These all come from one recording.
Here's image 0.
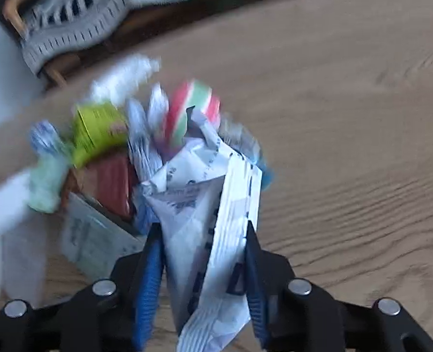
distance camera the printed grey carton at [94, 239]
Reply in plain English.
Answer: Approximately 21.2 centimetres.
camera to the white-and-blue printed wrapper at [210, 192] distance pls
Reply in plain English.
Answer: It's 11.5 centimetres away.
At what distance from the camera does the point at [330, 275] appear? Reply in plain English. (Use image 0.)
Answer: 16.8 centimetres.
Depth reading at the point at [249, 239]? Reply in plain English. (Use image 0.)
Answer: Roughly 11.2 centimetres from the viewpoint.
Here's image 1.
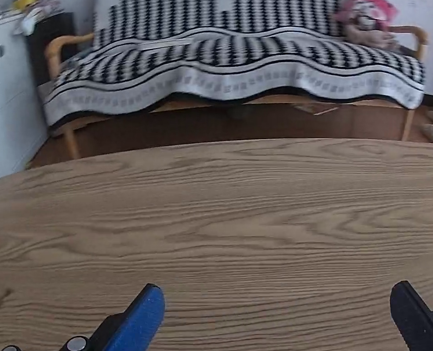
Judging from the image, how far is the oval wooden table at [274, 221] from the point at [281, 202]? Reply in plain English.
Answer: 3.5 centimetres or so.
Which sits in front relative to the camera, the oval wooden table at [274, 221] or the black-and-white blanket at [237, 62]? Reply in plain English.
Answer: Pretty sure it's the oval wooden table.
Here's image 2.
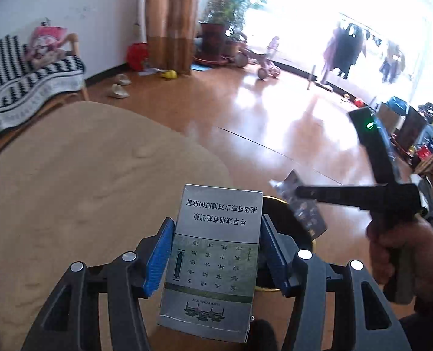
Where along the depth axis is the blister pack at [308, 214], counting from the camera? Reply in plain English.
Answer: 27.0 centimetres.
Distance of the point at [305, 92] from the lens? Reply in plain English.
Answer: The camera is 196.6 centimetres from the point at [305, 92].
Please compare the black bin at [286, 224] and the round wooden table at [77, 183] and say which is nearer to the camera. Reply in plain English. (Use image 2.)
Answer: Pretty sure it's the round wooden table.
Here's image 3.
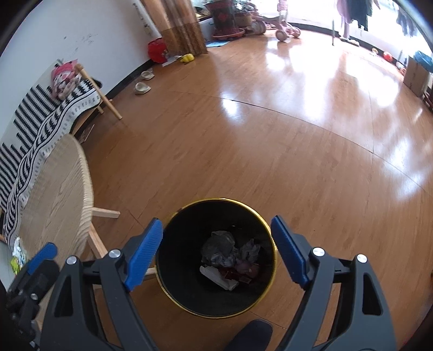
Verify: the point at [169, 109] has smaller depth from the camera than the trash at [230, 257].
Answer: No
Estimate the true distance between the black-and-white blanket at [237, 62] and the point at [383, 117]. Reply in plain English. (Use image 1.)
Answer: I'd say 115.5 centimetres.
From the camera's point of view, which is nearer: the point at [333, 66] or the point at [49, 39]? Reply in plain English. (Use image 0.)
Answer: That would be the point at [333, 66].
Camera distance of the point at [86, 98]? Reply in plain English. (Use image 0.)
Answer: 35.4 centimetres or so.
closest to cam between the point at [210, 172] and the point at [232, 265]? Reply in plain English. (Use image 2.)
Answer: The point at [232, 265], I think.
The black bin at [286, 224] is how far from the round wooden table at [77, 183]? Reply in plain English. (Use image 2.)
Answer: About 49.1 centimetres apart.
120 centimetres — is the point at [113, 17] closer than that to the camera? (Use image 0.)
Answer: Yes
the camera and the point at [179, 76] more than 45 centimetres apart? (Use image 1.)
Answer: Yes
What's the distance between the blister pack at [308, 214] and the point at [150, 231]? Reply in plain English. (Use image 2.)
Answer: Around 23.4 centimetres, point to point.
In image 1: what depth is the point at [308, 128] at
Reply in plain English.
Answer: Roughly 144.5 centimetres from the viewpoint.
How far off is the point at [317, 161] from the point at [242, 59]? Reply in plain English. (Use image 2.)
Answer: Just about 187.3 centimetres.
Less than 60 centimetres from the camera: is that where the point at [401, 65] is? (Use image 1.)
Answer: No
